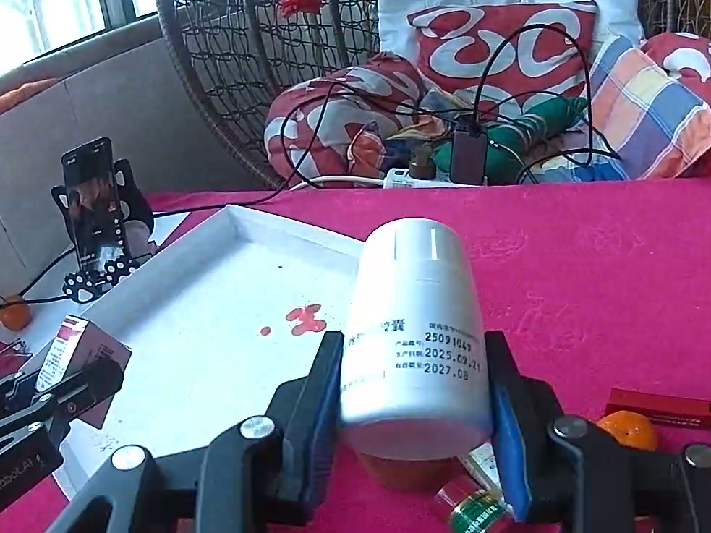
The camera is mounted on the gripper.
Input: Tell me the distance from the viewpoint to the white pill bottle seen at <415, 378>. Report lengths in m.
Output: 0.087 m
Input: What gripper opening do I need for the white pill bottle seen at <415, 378>? Report lengths in m.
Output: 0.033 m
